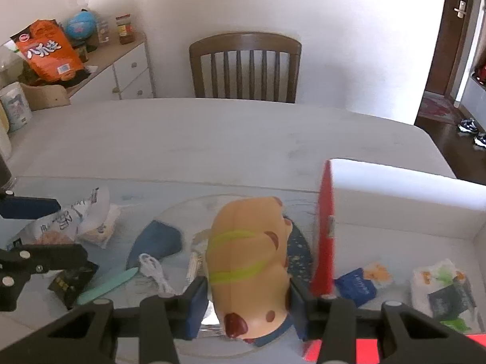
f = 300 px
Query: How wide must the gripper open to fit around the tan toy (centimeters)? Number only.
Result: 3.7
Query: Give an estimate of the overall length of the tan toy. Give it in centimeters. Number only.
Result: 6.8
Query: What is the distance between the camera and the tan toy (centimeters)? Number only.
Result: 12.9
